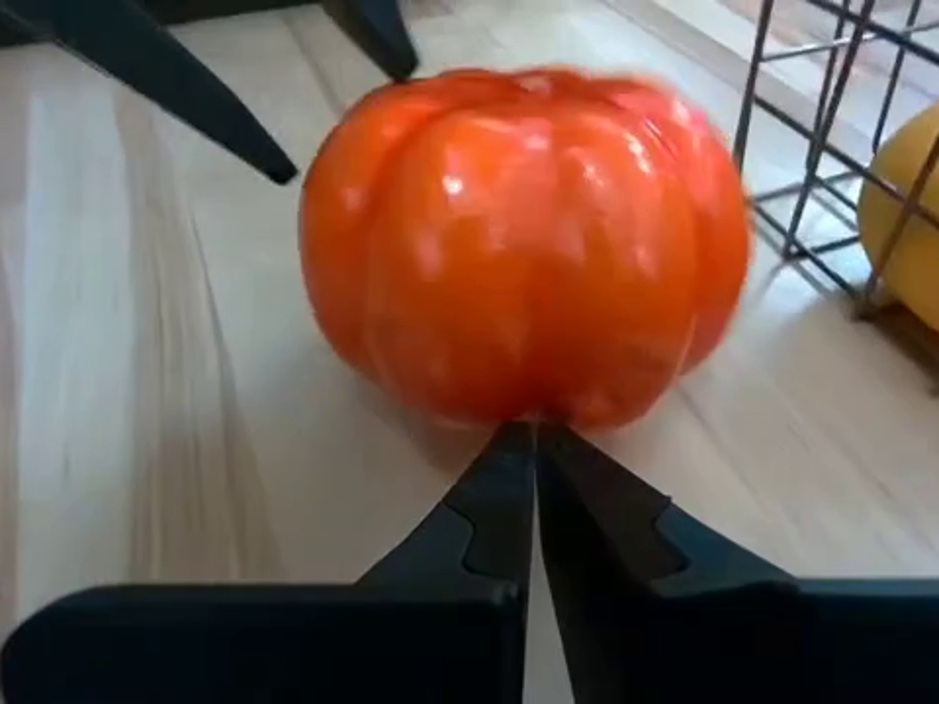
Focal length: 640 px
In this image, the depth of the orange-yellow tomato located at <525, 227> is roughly 9.2cm.
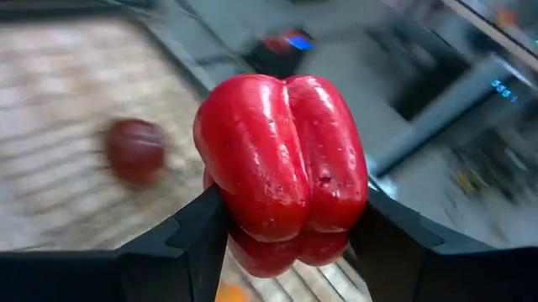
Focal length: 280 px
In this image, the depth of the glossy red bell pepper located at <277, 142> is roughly 8.9cm.
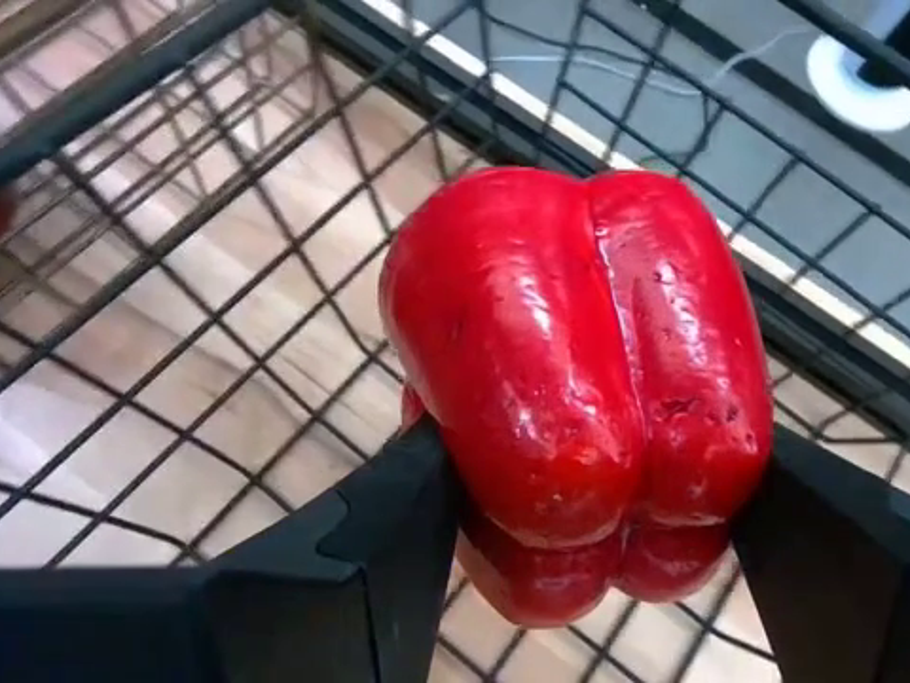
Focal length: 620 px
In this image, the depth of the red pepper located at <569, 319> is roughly 9.1cm.
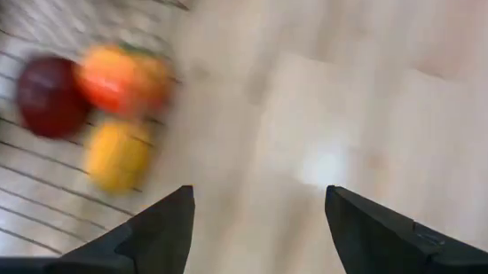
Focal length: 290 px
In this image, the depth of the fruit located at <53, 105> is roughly 26.3cm.
